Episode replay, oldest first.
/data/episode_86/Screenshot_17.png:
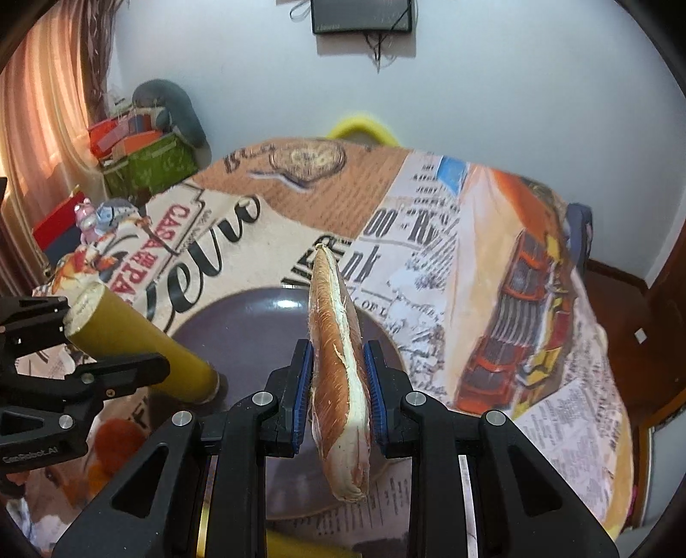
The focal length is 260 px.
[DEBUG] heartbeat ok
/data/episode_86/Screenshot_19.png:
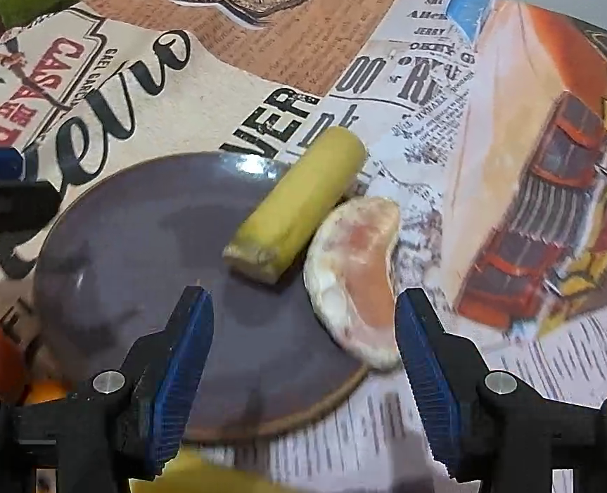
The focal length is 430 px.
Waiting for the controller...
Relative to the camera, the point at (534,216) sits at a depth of 26.9 centimeters.
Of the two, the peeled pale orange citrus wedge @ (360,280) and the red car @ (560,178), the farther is the red car.
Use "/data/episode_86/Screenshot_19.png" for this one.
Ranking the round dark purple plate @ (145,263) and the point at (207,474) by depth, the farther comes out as the round dark purple plate @ (145,263).
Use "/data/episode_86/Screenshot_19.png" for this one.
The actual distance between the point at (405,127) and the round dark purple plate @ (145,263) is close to 21.2 centimeters.
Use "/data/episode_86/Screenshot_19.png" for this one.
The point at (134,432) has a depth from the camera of 6.8 centimeters.
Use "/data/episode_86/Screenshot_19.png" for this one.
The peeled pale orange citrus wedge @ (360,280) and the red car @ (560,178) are 18.7 centimeters apart.
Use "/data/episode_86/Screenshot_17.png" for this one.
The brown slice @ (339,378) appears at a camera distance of 7.9 centimeters.
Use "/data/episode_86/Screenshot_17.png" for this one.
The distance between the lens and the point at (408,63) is 75.9 centimeters.
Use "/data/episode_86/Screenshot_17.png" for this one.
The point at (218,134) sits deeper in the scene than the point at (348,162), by 78.0 centimeters.
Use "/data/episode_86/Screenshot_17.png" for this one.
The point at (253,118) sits 110.5 centimeters from the camera.
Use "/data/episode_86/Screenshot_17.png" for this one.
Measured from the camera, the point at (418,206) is 32.8 centimeters away.
